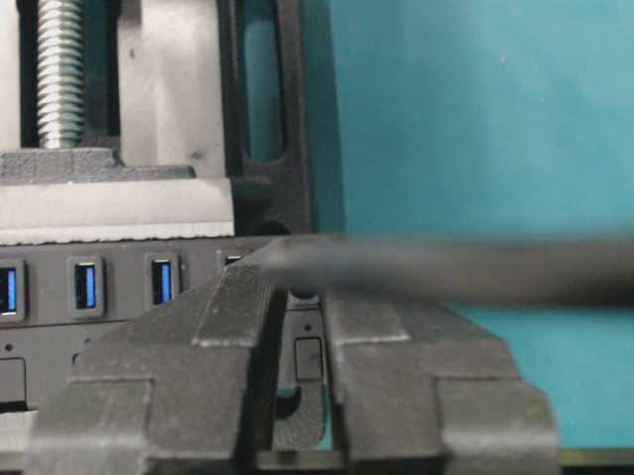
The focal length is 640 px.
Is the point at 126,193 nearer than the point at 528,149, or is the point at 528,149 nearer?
the point at 126,193

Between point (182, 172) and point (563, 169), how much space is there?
164 millimetres

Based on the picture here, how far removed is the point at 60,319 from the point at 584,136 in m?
0.219

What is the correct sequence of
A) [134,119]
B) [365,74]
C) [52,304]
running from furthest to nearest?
[365,74], [134,119], [52,304]

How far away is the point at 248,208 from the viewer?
0.768 ft

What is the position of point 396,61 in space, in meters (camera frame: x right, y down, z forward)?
(0.034, -0.075, 0.263)

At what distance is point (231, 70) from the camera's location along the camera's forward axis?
235 mm

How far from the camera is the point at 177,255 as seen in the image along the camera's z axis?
7.34 inches

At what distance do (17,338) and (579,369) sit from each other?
211mm

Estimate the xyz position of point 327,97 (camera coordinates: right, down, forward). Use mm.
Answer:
(6, -58, 256)

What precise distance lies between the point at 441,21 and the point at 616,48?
0.080 meters

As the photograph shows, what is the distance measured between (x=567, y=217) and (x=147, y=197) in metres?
0.174

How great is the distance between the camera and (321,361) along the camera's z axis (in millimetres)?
192

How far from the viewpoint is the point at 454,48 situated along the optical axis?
0.268 m

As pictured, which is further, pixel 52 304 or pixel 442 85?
pixel 442 85

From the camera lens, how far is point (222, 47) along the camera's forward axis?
224 millimetres

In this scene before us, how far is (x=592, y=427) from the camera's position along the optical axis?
26.2 cm

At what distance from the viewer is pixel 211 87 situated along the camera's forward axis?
0.218m

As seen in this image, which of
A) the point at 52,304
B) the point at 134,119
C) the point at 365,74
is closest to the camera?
the point at 52,304

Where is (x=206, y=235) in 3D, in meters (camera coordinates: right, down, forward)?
(-0.031, -0.003, 0.190)

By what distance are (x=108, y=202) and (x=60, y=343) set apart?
0.138 feet

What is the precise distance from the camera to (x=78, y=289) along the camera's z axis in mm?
180

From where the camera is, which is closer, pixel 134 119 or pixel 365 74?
pixel 134 119
